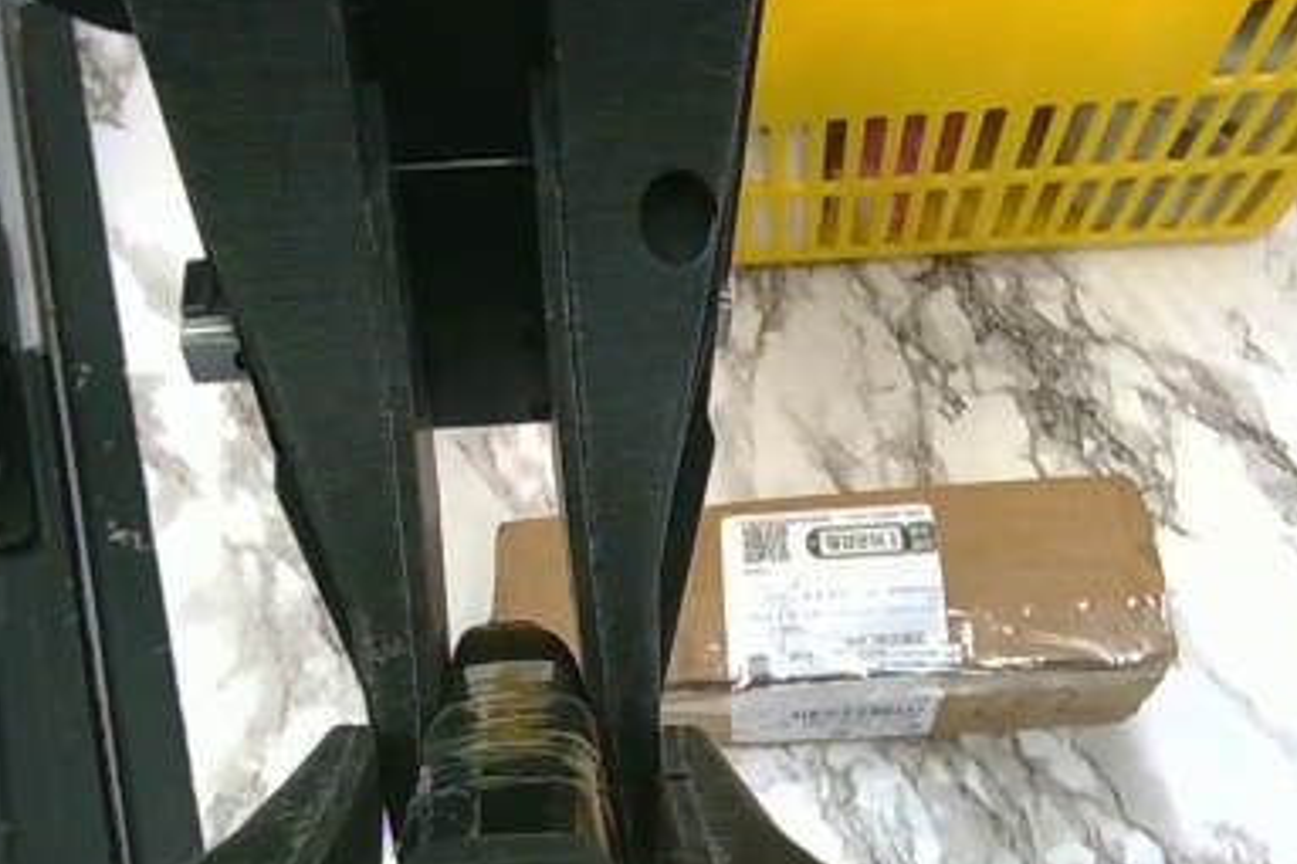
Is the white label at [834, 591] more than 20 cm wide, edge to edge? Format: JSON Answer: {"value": false}
